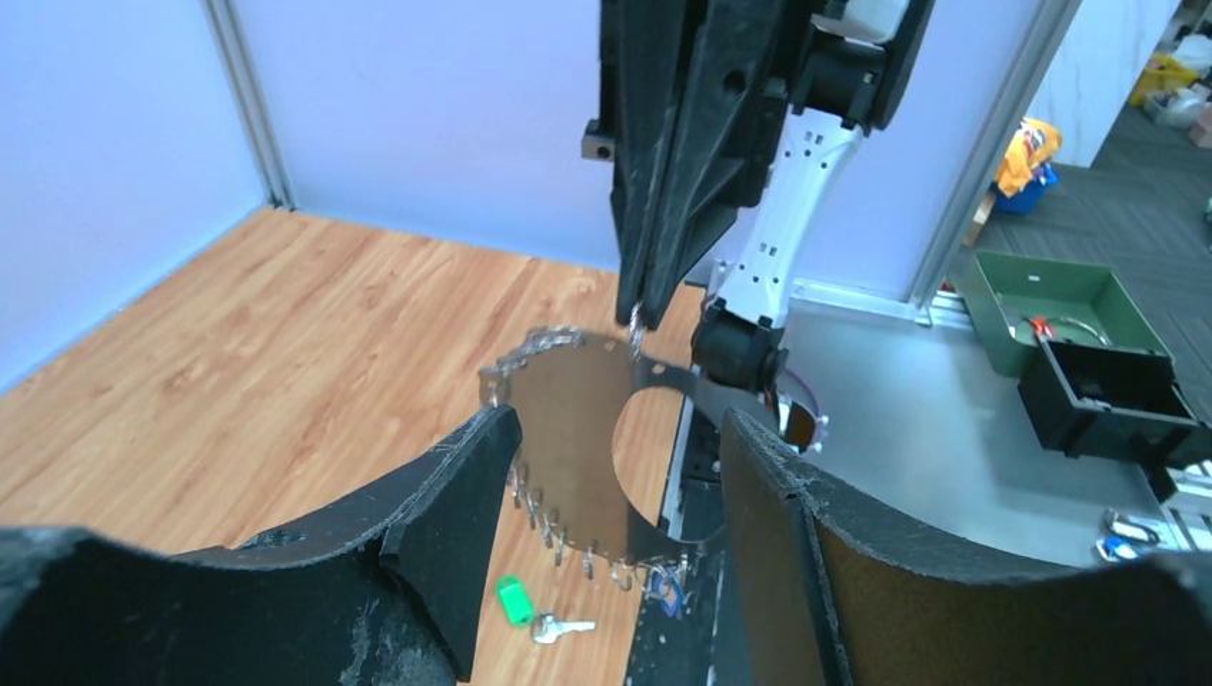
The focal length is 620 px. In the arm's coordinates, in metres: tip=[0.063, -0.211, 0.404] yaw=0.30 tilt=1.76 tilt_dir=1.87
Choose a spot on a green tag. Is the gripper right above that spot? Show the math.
Green tag: pixel (519, 610)
Where the gripper would land: below the picture
Offset right in the picture ≈ -0.060 m
Offset up in the picture ≈ 0.148 m
Picture right, in the arm's axes = (cos(yaw), sin(yaw)) = (cos(0.30), sin(0.30)) = (0.955, 0.296)
Picture up, in the arm's axes = (-sin(yaw), cos(yaw)) = (-0.296, 0.955)
Move = offset right × picture right + offset up × picture up = -0.060 × (0.955, 0.296) + 0.148 × (-0.296, 0.955) = (-0.101, 0.124) m
Goal = tip + move = (0.063, -0.211) + (-0.101, 0.124) = (-0.038, -0.087) m
Distance to move = √((-0.101)² + 0.124²) = 0.160 m
Lined up (within 0.02 m)? 0.160 ≥ 0.02, so no
